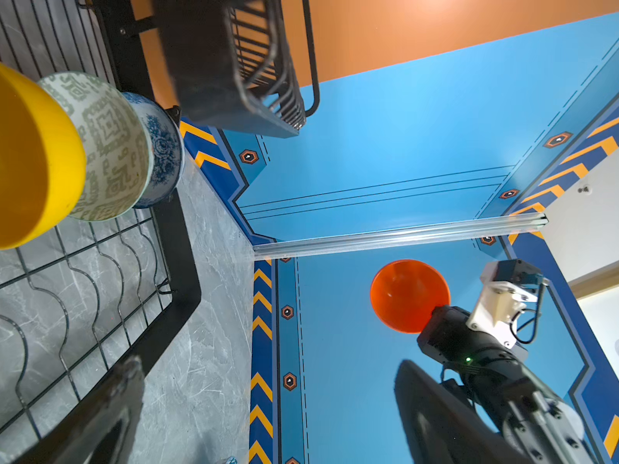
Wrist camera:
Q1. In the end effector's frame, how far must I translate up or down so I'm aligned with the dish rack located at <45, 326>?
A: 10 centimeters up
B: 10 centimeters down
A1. B

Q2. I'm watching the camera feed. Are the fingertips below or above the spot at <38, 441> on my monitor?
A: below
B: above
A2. B

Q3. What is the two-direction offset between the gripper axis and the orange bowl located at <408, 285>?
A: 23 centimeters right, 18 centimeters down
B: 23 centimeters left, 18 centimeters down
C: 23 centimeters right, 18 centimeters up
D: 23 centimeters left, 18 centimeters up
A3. A

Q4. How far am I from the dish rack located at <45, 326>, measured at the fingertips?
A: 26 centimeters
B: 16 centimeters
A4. A

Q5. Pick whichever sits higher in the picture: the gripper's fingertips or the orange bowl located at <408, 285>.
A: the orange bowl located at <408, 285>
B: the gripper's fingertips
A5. A

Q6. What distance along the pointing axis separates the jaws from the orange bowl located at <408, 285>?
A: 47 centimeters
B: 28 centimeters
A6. B

